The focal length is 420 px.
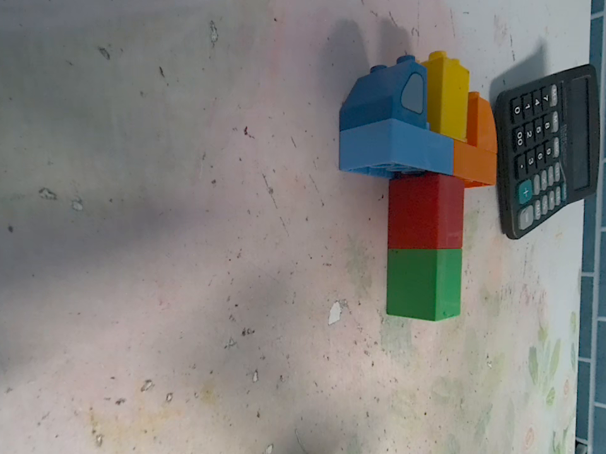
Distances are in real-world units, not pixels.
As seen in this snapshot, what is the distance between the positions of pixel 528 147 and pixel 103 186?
36.4cm

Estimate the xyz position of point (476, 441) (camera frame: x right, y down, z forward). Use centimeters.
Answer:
(14.8, 17.4, 36.1)

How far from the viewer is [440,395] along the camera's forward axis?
0.313 meters

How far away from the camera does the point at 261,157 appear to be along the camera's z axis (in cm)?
18.9

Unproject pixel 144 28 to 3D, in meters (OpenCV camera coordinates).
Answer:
(-0.056, -0.064, 0.151)

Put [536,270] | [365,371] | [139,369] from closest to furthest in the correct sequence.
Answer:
[139,369], [365,371], [536,270]

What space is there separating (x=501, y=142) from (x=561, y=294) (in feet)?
0.878

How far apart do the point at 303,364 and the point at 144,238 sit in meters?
0.102

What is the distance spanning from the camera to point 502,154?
1.226 ft

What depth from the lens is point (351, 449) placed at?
235mm

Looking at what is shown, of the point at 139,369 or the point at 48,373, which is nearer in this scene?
the point at 48,373

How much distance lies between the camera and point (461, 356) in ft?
1.111

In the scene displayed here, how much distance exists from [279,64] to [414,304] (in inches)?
5.63

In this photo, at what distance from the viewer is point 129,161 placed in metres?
0.145

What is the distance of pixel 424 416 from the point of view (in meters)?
0.295

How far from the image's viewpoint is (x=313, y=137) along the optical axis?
214mm

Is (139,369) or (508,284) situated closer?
(139,369)

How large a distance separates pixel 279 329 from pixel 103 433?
0.280ft

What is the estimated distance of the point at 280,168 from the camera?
197 millimetres

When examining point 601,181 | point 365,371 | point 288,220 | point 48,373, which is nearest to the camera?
point 48,373

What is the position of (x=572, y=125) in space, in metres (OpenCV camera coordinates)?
(0.253, -0.087, 0.433)

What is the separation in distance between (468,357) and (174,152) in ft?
0.960

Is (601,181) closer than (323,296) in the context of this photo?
No
